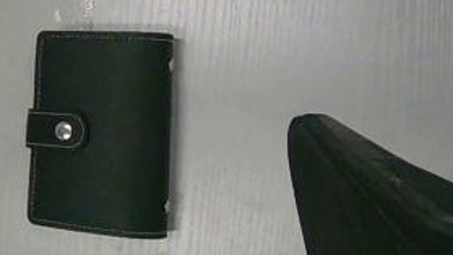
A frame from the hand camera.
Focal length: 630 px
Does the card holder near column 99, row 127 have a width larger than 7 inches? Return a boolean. false
